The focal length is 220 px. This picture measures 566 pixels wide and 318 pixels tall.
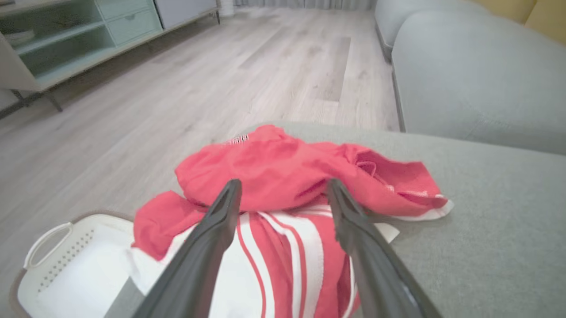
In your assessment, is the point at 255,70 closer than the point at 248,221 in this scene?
No

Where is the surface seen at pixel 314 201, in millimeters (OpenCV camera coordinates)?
(27, 28, 184)

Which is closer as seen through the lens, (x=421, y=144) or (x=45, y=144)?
(x=421, y=144)

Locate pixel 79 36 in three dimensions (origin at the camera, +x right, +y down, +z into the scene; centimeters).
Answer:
(-134.5, -87.3, 134.1)

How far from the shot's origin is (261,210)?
0.178 metres

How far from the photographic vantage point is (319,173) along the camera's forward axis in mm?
177

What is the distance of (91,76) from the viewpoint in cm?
150.5

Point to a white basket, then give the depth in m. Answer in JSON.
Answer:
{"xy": [57, 256], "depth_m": 0.482}

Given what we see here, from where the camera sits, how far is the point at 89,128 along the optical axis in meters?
1.055

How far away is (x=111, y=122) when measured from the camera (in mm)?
1082

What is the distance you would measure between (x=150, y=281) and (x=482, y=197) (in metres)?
0.332

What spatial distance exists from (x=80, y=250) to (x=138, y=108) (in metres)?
0.883

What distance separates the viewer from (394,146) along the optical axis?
0.314 meters

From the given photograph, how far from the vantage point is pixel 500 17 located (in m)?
0.971

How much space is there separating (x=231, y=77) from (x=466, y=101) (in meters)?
1.259

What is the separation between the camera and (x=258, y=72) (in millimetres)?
1439

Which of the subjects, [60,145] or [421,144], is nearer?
[421,144]

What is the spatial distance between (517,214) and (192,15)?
8.319 feet
